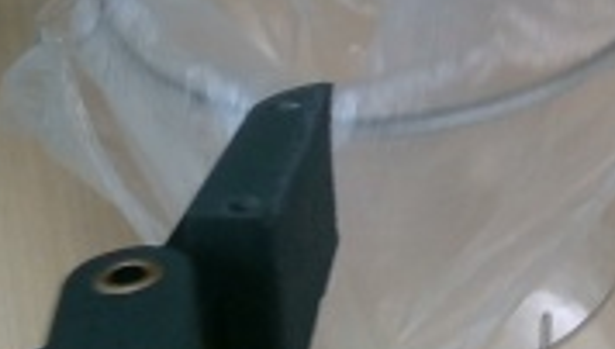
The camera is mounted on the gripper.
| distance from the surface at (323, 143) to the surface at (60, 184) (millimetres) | 310 |
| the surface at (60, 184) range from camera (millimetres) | 382 |
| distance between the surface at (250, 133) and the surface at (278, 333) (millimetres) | 24 |
